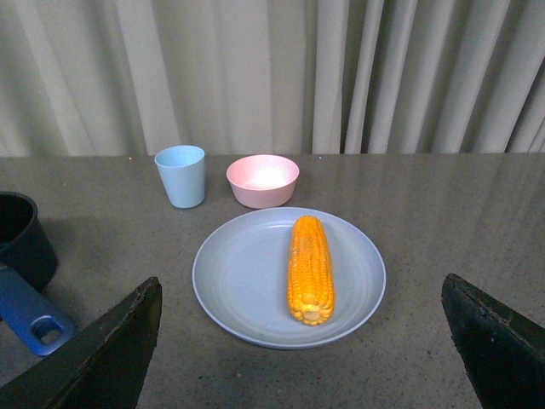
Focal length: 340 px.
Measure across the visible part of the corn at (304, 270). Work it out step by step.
Actual size ≈ 4.9 cm
Opposite edges: (288, 270), (332, 270)
Size in the image = 332 - 288 = 44 px
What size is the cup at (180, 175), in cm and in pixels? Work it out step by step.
Actual size ≈ 10.1 cm
Opposite edges: (180, 146), (180, 207)
Size in the image = 207 - 146 = 61 px
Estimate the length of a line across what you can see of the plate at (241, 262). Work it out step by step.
Actual size ≈ 21.6 cm
Opposite edges: (192, 278), (385, 278)
Size in the image = 385 - 192 = 193 px
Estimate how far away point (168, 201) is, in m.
0.567
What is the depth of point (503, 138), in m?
0.689
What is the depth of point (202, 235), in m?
0.490
